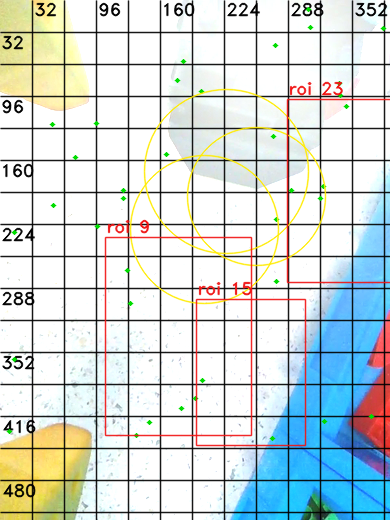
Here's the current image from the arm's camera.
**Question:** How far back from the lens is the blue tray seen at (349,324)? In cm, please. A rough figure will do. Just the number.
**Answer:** 18

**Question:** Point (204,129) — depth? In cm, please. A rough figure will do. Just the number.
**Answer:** 13

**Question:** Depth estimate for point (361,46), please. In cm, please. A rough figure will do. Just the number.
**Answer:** 10

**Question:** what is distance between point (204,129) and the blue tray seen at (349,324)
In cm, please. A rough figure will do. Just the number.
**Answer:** 14

